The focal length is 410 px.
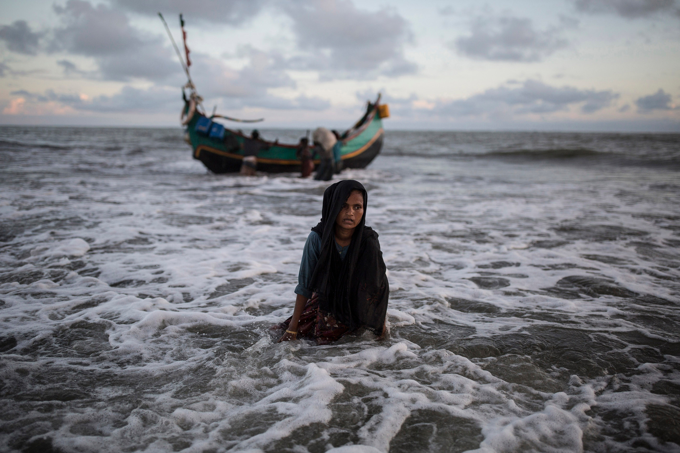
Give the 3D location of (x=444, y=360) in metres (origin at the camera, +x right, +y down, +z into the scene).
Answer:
(0.68, 0.87, 2.67)

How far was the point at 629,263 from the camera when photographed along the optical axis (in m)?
4.78

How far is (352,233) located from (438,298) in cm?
160

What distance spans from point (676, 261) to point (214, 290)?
5.27m

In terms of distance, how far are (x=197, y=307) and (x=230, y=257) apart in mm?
1489

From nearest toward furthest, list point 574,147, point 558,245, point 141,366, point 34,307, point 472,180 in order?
point 141,366
point 34,307
point 558,245
point 472,180
point 574,147

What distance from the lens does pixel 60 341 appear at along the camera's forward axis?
2842mm

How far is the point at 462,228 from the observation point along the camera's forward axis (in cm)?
675

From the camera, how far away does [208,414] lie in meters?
2.08

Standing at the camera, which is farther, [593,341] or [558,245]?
[558,245]

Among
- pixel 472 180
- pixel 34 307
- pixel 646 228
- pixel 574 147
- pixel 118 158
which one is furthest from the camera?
pixel 574 147

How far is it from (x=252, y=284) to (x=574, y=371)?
2.85m

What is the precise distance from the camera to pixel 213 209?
8.27 meters

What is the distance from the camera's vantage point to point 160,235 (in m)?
5.96

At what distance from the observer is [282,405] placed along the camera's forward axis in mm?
2160

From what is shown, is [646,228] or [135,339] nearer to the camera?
[135,339]

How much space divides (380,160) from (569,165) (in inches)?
385

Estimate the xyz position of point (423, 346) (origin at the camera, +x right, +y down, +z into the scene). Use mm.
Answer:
(584, 841, 2879)

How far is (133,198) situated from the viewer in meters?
9.14

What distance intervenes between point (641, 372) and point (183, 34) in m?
14.1

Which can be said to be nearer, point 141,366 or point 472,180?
point 141,366

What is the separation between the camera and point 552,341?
2932mm

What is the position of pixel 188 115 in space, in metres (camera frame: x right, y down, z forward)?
(-5.04, -3.67, 13.65)
